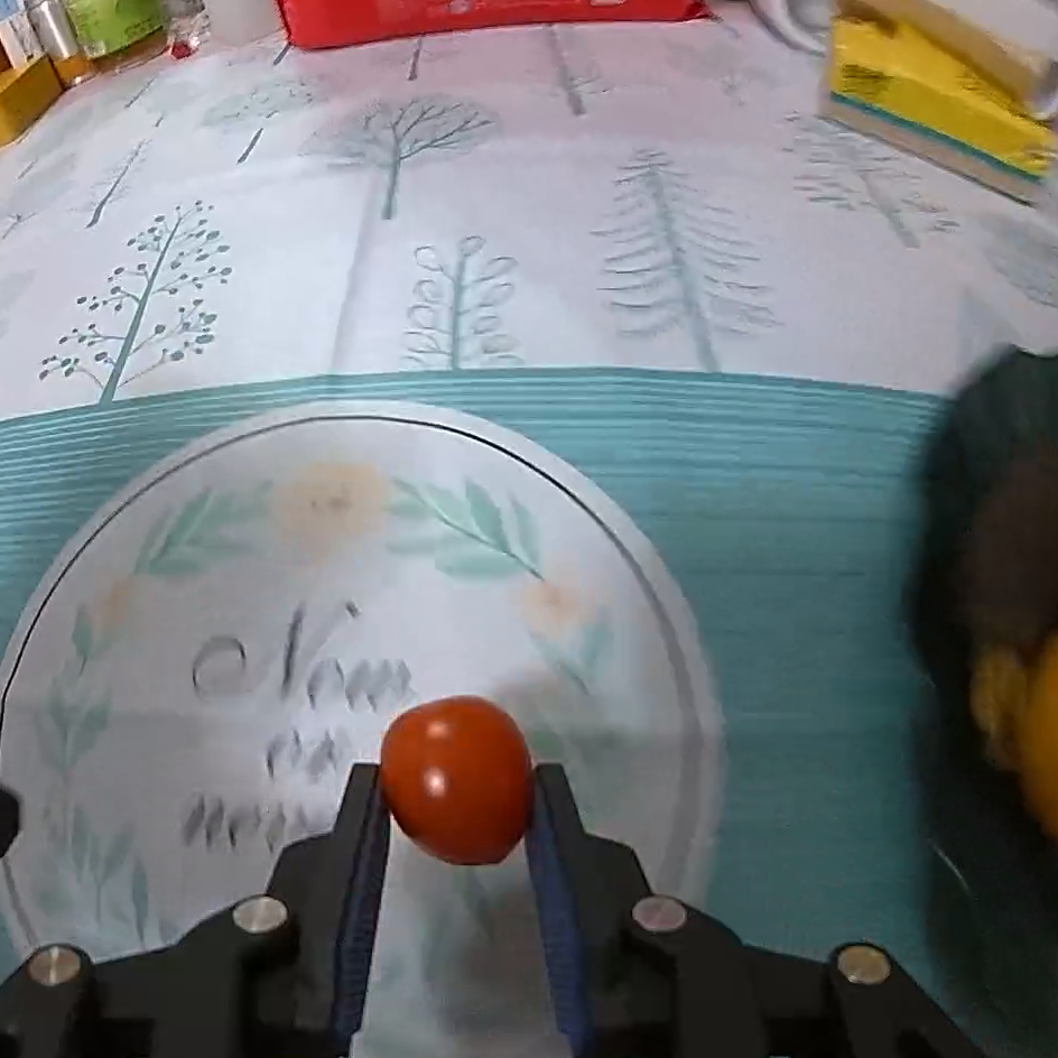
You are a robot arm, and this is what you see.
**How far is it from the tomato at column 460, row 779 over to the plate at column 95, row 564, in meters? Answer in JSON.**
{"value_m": 0.145}

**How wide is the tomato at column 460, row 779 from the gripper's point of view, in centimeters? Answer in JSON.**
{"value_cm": 2.4}

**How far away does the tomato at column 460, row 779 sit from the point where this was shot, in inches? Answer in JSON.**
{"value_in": 4.0}

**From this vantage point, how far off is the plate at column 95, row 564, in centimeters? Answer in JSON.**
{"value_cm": 18.8}

